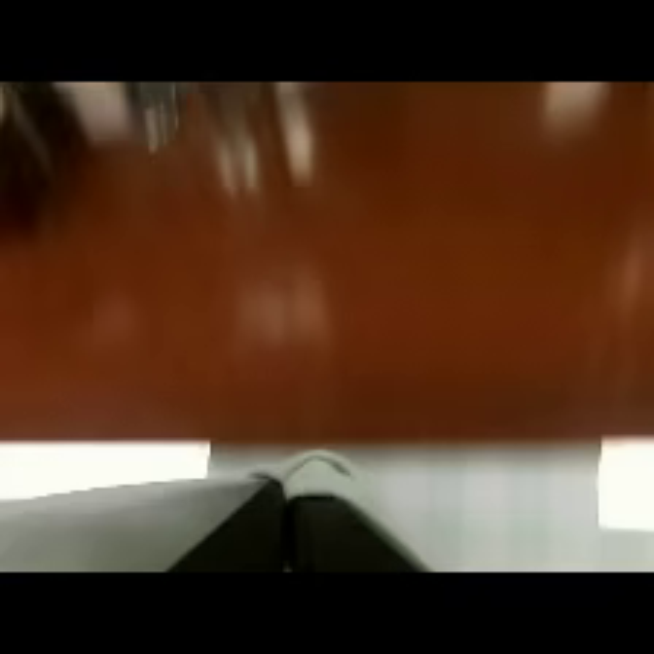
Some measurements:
**Question:** Report the depth value at the point at (x=351, y=515). Roughly is fine.
**Answer:** 0.16m

**Question:** The point at (x=594, y=465) is how far from the camera? Roughly is fine.
**Answer:** 0.59m

**Question:** quick q: the point at (x=445, y=535) under 0.3m from the cam? Write 1 for yes and 0 for no.
**Answer:** 0

**Question:** distance camera the point at (x=456, y=532)
Roughly is fine.
**Answer:** 0.59m

**Question:** Now determine: the point at (x=258, y=509) or the point at (x=325, y=553), which is farther from the camera?
**Answer:** the point at (x=258, y=509)

